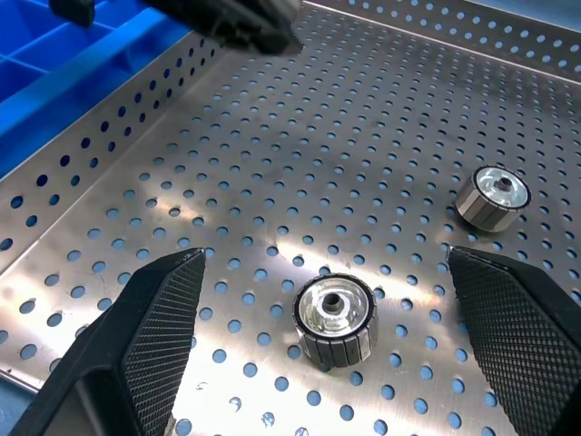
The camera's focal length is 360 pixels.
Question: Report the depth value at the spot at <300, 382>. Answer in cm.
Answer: 17.2 cm

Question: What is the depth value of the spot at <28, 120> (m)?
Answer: 0.181 m

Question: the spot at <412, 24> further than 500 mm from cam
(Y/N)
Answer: N

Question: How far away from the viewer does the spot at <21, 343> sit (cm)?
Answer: 16.6 cm

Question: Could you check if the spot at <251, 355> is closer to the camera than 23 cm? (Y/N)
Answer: Y

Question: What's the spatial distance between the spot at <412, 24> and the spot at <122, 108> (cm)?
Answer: 34.0 cm

